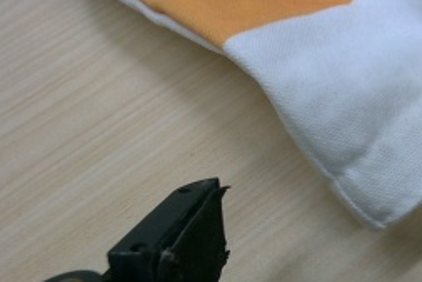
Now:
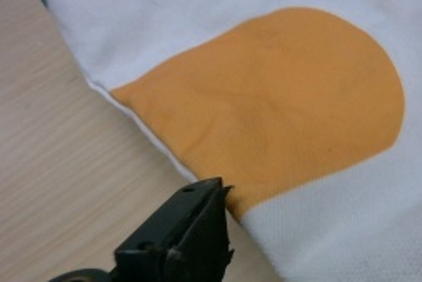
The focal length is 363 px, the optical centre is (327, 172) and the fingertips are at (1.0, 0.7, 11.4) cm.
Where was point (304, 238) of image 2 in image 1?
[280, 58]
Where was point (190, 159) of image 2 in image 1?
[165, 1]
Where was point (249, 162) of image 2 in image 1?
[223, 5]
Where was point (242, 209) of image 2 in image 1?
[225, 36]
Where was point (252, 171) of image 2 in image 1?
[227, 11]
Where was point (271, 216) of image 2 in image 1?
[249, 42]
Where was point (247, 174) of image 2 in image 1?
[223, 12]
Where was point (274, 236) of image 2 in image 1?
[254, 55]
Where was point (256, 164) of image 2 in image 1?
[229, 7]
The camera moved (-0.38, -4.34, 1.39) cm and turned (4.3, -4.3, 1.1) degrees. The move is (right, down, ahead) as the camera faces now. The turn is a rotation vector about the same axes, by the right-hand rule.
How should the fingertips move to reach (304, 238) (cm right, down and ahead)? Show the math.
Match in image 1: (280, 58)
Lens distortion: small
Without the rotation = (280, 58) rotated by (-4.3, 4.3, -1.1) degrees = (306, 89)
Disparity in y = 89 - 238 = -149 px
Pixels from centre = 89 - 172 = -83 px
Depth = (focal length × move down - pixels from centre × move ahead) / disparity = (363 × (-4.34) - (-83) × 1.39) / (-149) = (-1575.42 - (-115.37)) / (-149) = -1460.05 / (-149) = 9.8 cm
Right of the camera = (x - centre x) × depth / focal length = (304 - 327) × 9.8 / 363 = -0.6 cm
Down from the camera = (y - centre y) × depth / focal length = (238 - 172) × 9.8 / 363 = 1.8 cm
Offset = (right, down, depth) - fingertips = (-0.6, 1.8, 9.8) - (1.0, 0.7, 11.4) = (-1.6, 1.1, -1.6) cm
Between the fingers? yes
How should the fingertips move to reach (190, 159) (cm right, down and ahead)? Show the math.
Match in image 1: (165, 1)
Lens distortion: small
Without the rotation = (165, 1) rotated by (-4.3, 4.3, -1.1) degrees = (198, 40)
Disparity in y = 40 - 159 = -119 px
Pixels from centre = 40 - 172 = -132 px
Depth = (focal length × move down - pixels from centre × move ahead) / disparity = (363 × (-4.34) - (-132) × 1.39) / (-119) = (-1575.42 - (-183.48)) / (-119) = -1391.94 / (-119) = 11.7 cm
Right of the camera = (x - centre x) × depth / focal length = (190 - 327) × 11.7 / 363 = -4.4 cm
Down from the camera = (y - centre y) × depth / focal length = (159 - 172) × 11.7 / 363 = -0.4 cm
Offset = (right, down, depth) - fingertips = (-4.4, -0.4, 11.7) - (1.0, 0.7, 11.4) = (-5.4, -1.1, 0.3) cm
Between the fingers? no
